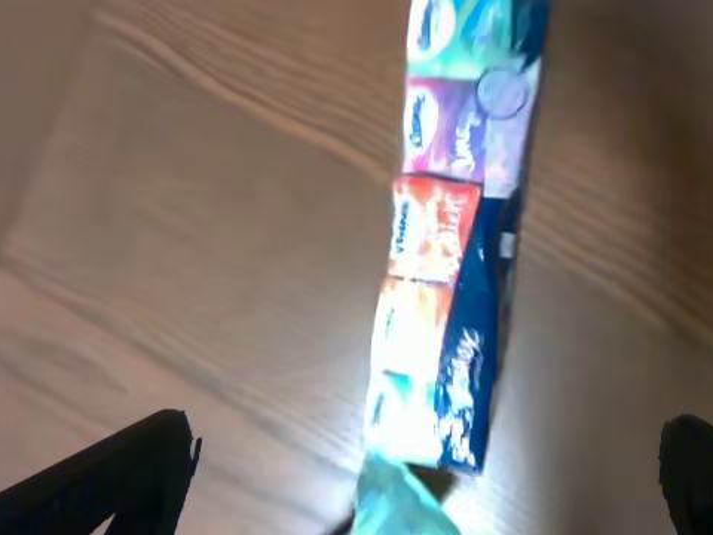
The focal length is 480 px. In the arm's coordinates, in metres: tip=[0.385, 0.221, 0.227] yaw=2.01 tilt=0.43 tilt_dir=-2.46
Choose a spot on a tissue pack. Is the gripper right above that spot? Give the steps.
Tissue pack: pixel (446, 268)
Going straight down, the gripper lands at: (456, 320)
Gap right in the image ~ -0.006 m
Gap up in the image ~ 0.028 m
Image right, in the arm's axes = (cos(yaw), sin(yaw)) = (cos(2.01), sin(2.01)) = (-0.425, 0.905)
Image up, in the arm's axes = (-sin(yaw), cos(yaw)) = (-0.905, -0.425)
Move = gap right * image right + gap up * image up = -0.006 * (-0.425, 0.905) + 0.028 * (-0.905, -0.425) = (-0.023, -0.017) m
Goal = tip + move = (0.385, 0.221) + (-0.023, -0.017) = (0.362, 0.204) m
Length of the move = sqrt((-0.023)**2 + (-0.017)**2) = 0.029 m
Lined up (within 0.02 m)? 0.029 >= 0.02, so no
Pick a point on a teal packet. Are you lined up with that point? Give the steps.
Teal packet: pixel (392, 504)
Going straight down, the gripper lands at: (456, 320)
Gap right in the image ~ -0.040 m
Gap up in the image ~ -0.123 m
Image right, in the arm's axes = (cos(yaw), sin(yaw)) = (cos(2.01), sin(2.01)) = (-0.425, 0.905)
Image up, in the arm's axes = (-sin(yaw), cos(yaw)) = (-0.905, -0.425)
Move = gap right * image right + gap up * image up = -0.040 * (-0.425, 0.905) + (-0.123) * (-0.905, -0.425) = (0.128, 0.016) m
Goal = tip + move = (0.385, 0.221) + (0.128, 0.016) = (0.513, 0.237) m
Length of the move = sqrt(0.128**2 + 0.016**2) = 0.129 m
Lined up (within 0.02 m)? 0.129 >= 0.02, so no
